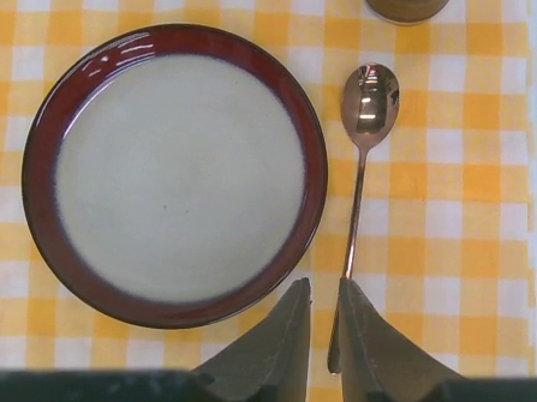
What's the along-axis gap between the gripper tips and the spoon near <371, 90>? 0.184 meters
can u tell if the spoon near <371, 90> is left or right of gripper right
